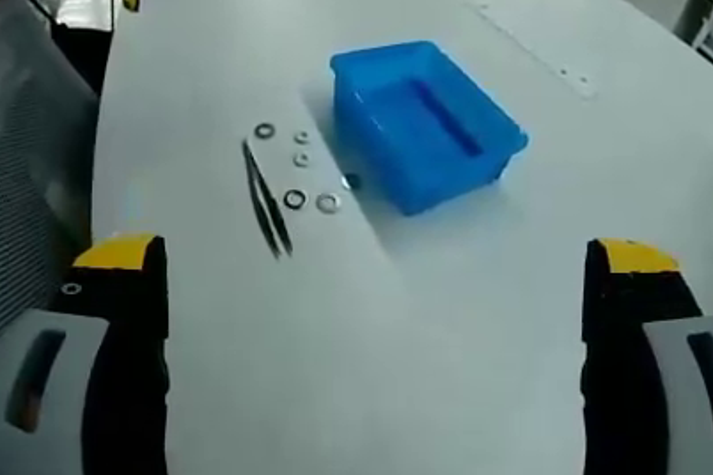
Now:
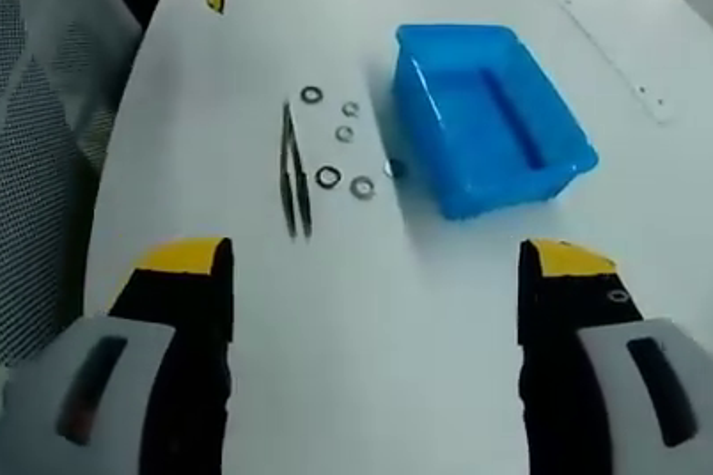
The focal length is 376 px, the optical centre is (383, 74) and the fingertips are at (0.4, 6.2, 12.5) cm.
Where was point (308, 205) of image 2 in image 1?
[283, 226]
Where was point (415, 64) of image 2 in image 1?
[352, 88]
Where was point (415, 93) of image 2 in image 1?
[356, 112]
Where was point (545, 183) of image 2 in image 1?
[486, 168]
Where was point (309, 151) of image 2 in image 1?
[273, 180]
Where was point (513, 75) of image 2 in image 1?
[440, 81]
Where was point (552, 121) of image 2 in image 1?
[482, 115]
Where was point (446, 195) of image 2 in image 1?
[400, 196]
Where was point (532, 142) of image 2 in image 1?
[468, 135]
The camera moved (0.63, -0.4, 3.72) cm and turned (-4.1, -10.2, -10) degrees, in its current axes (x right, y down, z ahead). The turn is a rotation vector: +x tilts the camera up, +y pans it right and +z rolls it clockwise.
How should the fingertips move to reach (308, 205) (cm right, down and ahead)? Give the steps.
In image 1: (283, 226)
Lens distortion: too large to triangulate
Depth ≈ 24.3 cm
Right of the camera ≈ -5.1 cm
Down from the camera ≈ 9.0 cm
Offset = (right, down, depth) - fingertips = (-5.1, 9.0, 24.3) - (0.4, 6.2, 12.5) = (-5.5, 2.8, 11.8) cm
Between the fingers? no
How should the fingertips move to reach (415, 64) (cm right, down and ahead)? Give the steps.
In image 1: (352, 88)
Lens distortion: small
With the camera's turn undone = (352, 88) rotated by (4.1, 10.2, 10) degrees = (419, 61)
Shift in x = 419 - 415 = 4 px, too small to triangulate
Depth ≈ 29.2 cm
Right of the camera = (x - centre x) * depth / focal length = (415 - 383) * 29.2 / 376 = 2.5 cm
Down from the camera = (y - centre y) * depth / focal length = (64 - 74) * 29.2 / 376 = -0.8 cm
Offset = (right, down, depth) - fingertips = (2.5, -0.8, 29.2) - (0.4, 6.2, 12.5) = (2.1, -7.0, 16.7) cm
Between the fingers? no
